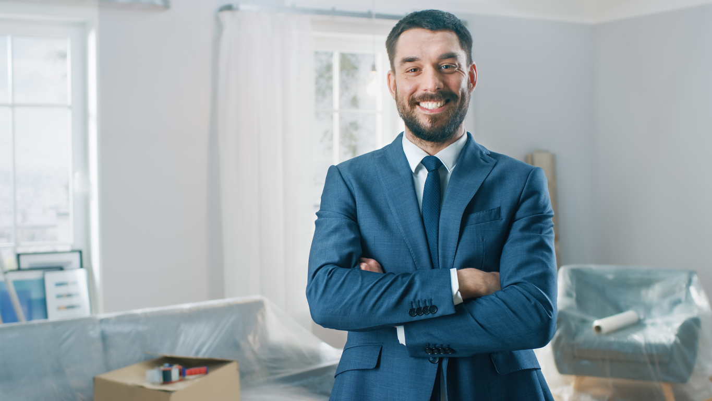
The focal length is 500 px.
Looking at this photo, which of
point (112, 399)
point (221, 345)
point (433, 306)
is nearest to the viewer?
point (433, 306)

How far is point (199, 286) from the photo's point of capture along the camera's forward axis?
10.7 feet

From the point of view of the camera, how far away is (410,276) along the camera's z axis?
964mm

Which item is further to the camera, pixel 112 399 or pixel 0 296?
pixel 0 296

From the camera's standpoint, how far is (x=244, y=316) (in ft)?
8.28

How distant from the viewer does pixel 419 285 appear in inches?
37.4

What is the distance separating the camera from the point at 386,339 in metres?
1.00

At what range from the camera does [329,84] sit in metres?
3.57

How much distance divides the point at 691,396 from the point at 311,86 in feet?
9.35

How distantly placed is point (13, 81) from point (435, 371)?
3.14 meters

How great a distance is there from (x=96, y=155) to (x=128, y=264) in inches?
26.8

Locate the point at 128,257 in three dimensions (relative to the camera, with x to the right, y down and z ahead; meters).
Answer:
(-1.39, 0.35, 3.08)

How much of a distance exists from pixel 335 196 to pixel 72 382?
5.16 ft

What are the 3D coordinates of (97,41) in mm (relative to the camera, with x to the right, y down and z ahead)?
(-1536, -945, 3000)

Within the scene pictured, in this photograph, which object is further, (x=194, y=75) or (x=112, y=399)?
(x=194, y=75)

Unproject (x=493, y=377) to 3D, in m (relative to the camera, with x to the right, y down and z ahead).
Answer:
(0.26, 0.34, 0.96)

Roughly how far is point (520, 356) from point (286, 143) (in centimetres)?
255

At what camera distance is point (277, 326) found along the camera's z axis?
2600 millimetres

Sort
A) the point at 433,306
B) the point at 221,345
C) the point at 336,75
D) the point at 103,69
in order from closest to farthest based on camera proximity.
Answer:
1. the point at 433,306
2. the point at 221,345
3. the point at 103,69
4. the point at 336,75

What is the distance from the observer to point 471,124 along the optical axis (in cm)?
381

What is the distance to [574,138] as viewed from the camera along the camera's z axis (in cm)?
421

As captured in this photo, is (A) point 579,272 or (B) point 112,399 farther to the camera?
(A) point 579,272

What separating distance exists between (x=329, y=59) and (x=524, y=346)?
9.79ft
